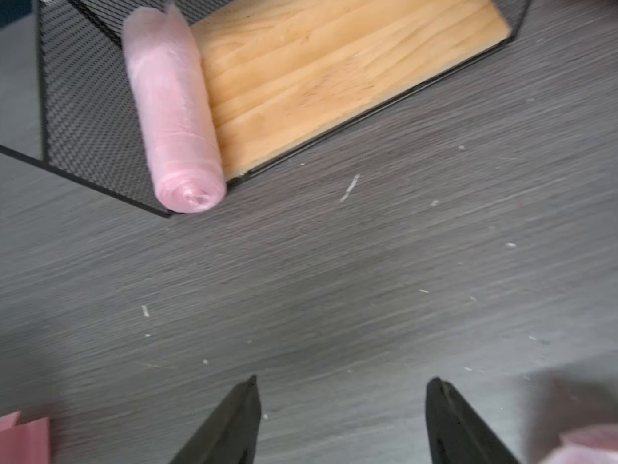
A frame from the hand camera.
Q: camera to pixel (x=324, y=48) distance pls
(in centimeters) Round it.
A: Looks like 23 cm.
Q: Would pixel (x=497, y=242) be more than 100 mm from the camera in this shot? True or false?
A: True
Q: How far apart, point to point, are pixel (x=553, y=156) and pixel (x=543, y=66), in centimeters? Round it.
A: Close to 6 cm.
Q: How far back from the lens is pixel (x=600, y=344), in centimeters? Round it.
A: Depth: 15 cm.
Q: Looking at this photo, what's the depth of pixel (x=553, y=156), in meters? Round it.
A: Maybe 0.18 m.
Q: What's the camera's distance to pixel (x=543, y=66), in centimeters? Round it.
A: It's roughly 19 cm from the lens.
